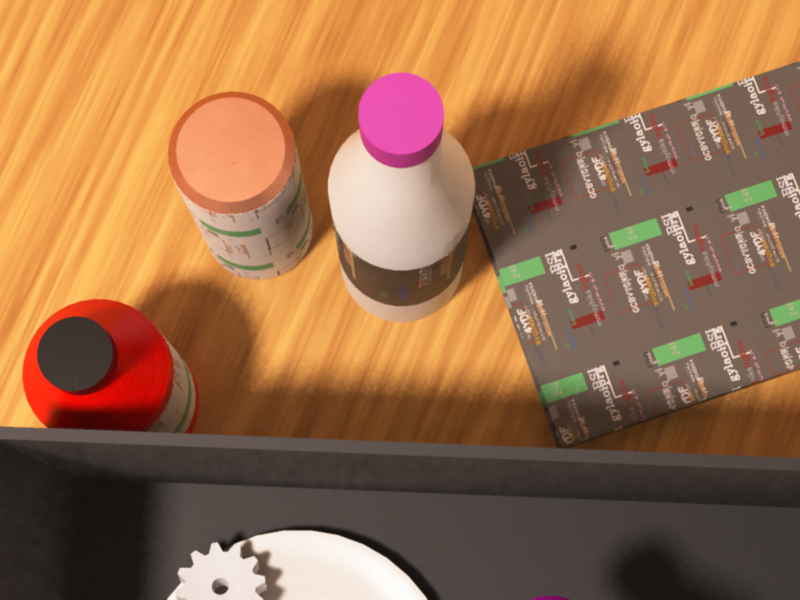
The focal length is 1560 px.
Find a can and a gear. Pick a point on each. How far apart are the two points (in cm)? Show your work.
Can: at (242, 183), depth ~ 64.2 cm
Gear: at (220, 574), depth ~ 70.8 cm
Offset in the image plane ~ 17.3 cm
Depth offset = 70.8 - 64.2 = 6.6 cm
Straight-line distance = sqrt(offset in the image plane**2 + depth offset**2) = sqrt(17.3**2 + 6.6**2) = 18.5 cm
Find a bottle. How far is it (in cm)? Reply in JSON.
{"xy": [108, 373], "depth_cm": 62.0}
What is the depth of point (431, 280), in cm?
68.6
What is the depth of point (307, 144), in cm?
78.5
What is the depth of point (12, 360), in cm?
76.3
